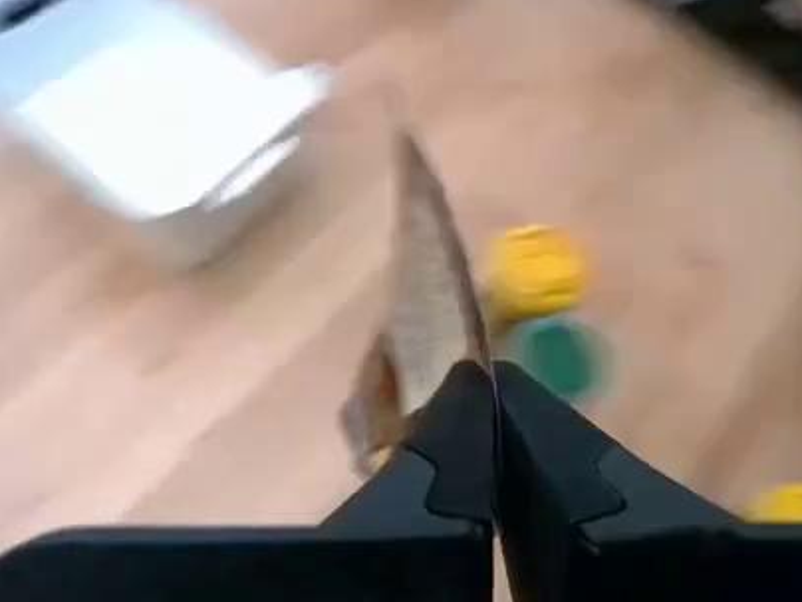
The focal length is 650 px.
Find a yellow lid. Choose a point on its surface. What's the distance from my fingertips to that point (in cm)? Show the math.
Where the fingertips would meet: pixel (475, 397), depth ≈ 11.0 cm
Yellow lid: pixel (536, 257), depth ≈ 32.7 cm
Forward = object depth - fingertip depth = 32.7 - 11.0 = 21.7 cm
Right of the fingertips ≈ 5.1 cm
Down from the fingertips ≈ -3.3 cm
Total distance = √(forward² + right² + down²) = √(21.7² + 5.1² + (-3.3)²) = 22.5 cm
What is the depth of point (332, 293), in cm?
41.7
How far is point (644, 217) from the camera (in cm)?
48.8
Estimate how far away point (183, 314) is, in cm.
39.3
